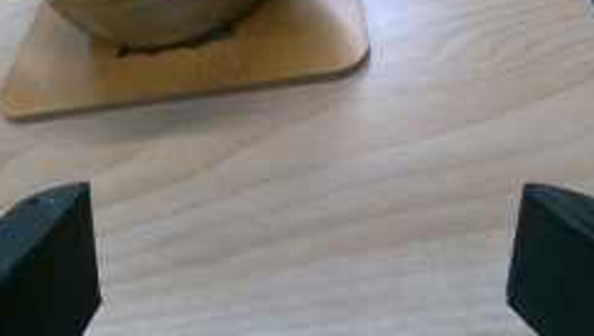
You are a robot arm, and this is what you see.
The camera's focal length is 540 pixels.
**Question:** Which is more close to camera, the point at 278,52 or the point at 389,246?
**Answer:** the point at 389,246

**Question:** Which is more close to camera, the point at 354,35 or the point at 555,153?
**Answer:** the point at 555,153

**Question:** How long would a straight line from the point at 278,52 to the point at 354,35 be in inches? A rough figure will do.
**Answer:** 1 inch

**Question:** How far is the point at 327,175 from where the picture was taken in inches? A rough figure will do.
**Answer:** 6 inches

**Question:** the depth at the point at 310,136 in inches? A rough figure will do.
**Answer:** 7 inches

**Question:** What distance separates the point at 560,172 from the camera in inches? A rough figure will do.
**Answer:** 6 inches

